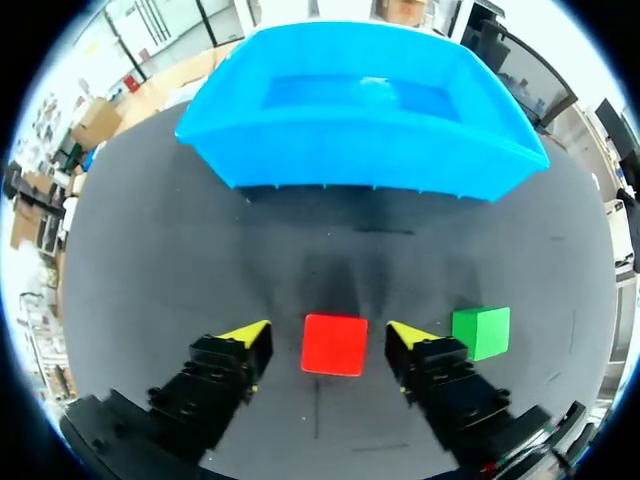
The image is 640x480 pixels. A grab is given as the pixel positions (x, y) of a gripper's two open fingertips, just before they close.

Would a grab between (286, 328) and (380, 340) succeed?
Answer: Yes

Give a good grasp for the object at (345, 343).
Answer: [[288, 333], [378, 340]]

